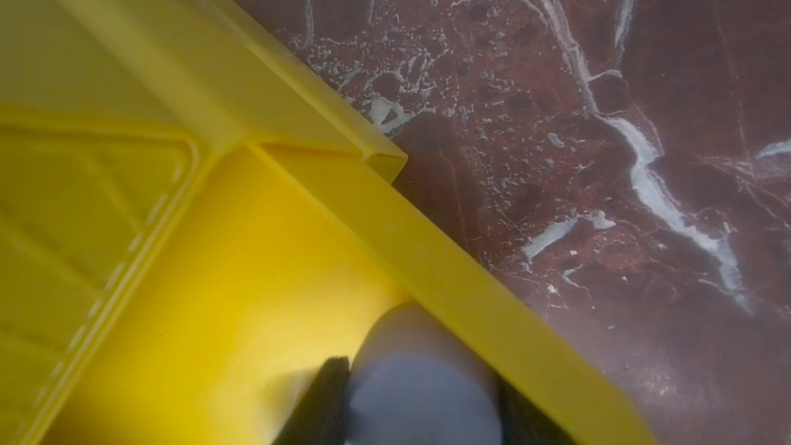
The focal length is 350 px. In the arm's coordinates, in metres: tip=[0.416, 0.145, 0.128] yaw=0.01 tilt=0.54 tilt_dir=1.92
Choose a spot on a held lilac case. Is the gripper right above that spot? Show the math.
Held lilac case: at (424, 426)
Where the gripper would land: (421, 375)
Offset right in the image ≈ 0.005 m
Offset up in the image ≈ -0.002 m
Image right, in the arm's axes = (cos(yaw), sin(yaw)) = (cos(0.01), sin(0.01)) = (1.000, 0.010)
Image up, in the arm's axes = (-sin(yaw), cos(yaw)) = (-0.010, 1.000)
Move = offset right × image right + offset up × image up = 0.005 × (1.000, 0.010) + (-0.002) × (-0.010, 1.000) = (0.005, -0.002) m
Goal = tip + move = (0.416, 0.145) + (0.005, -0.002) = (0.421, 0.143) m
Distance to move = √(0.005² + (-0.002)²) = 0.005 m
Lined up (within 0.02 m)? 0.005 < 0.02, so yes
